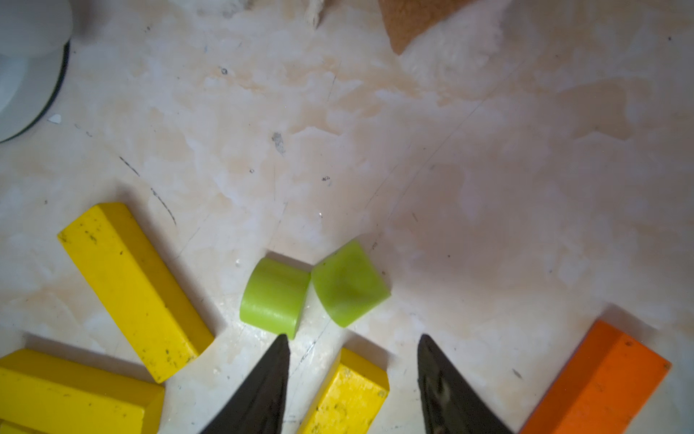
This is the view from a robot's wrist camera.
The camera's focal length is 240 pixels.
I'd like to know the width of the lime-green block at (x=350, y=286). Just about 0.032 m.
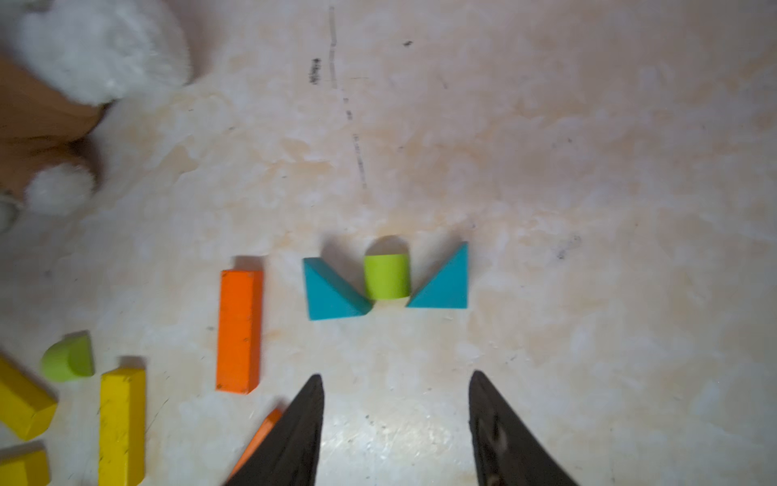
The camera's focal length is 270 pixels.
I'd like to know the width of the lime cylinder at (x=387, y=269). Just about 0.033 m.
